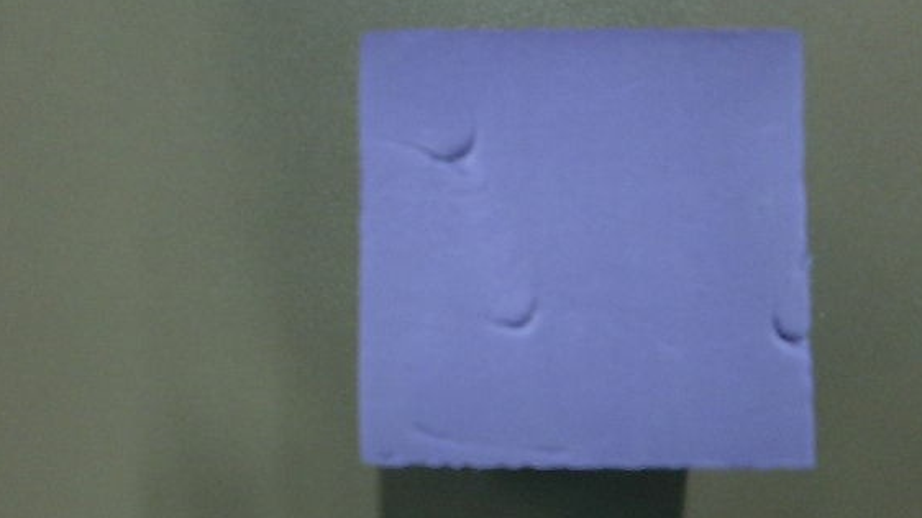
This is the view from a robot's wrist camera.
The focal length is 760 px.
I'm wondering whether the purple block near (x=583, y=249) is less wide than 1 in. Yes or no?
No
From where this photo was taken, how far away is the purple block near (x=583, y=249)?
4.0 in
